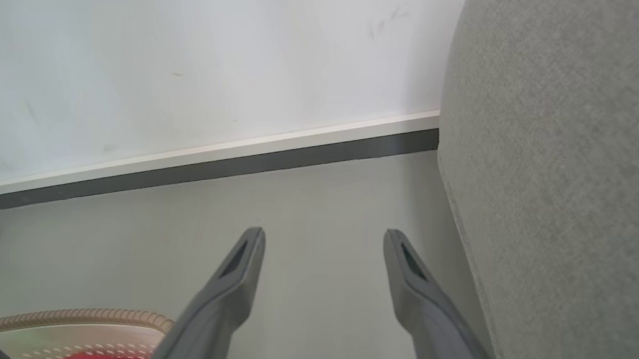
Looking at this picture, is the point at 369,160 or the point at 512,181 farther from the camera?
the point at 369,160

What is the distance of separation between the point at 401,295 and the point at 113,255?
1.825ft

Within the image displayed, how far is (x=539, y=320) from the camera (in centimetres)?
13.2

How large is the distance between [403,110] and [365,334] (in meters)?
0.33

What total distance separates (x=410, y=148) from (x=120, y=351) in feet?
1.55

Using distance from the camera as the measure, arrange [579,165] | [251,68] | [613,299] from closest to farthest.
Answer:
[613,299], [579,165], [251,68]

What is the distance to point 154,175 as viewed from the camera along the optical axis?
0.59 metres

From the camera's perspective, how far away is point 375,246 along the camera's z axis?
0.41m

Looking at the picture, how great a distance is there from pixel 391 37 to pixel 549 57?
11.75 inches

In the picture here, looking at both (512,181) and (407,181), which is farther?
(407,181)

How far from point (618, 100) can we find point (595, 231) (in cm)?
4.6

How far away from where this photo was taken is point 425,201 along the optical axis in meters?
0.44

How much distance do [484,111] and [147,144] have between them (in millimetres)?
539

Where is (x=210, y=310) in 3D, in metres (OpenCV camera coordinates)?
(-0.027, 0.032, 0.071)

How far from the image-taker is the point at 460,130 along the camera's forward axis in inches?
9.84

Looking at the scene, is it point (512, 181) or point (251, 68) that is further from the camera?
point (251, 68)

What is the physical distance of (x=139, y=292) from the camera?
426mm

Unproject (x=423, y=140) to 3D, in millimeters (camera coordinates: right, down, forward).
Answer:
(170, -64, 501)

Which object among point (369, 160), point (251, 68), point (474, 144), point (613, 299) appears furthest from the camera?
point (369, 160)

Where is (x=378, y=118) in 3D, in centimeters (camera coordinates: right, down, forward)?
(9.3, -9.6, 48.9)

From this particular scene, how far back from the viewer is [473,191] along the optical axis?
222mm

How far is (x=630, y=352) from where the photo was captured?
0.08 m

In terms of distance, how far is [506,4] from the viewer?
178mm
